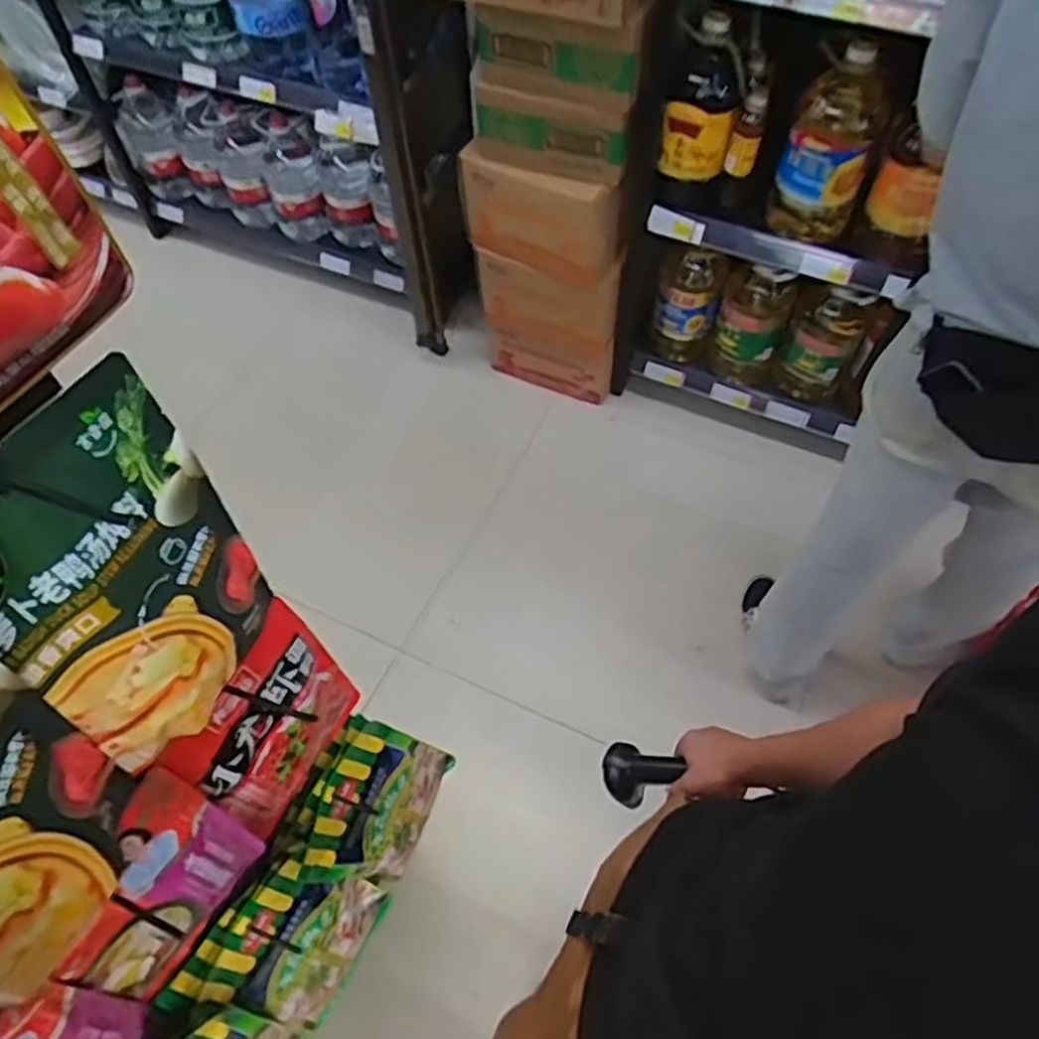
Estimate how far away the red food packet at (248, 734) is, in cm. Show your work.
Endpoints: (321, 642), (210, 800)
Real size ≈ 18.3 cm
Apparent size = √((321 - 210)² + (800 - 642)²) = 193 px
Focal length ≈ 760 px
Depth = focal length · real size / apparent size = 760 · 18.3 / 193 = 72.1 cm
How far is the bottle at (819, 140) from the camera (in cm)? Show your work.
Endpoints: (868, 39), (795, 239)
Real size ≈ 34.8 cm
Apparent size = √((868 - 795)² + (239 - 39)²) = 213 px
Depth = focal length · real size / apparent size = 760 · 34.8 / 213 = 124.2 cm
